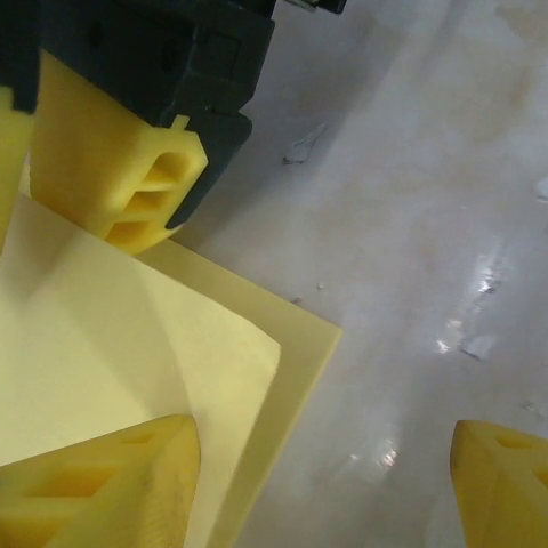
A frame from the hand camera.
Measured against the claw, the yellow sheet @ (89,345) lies left.
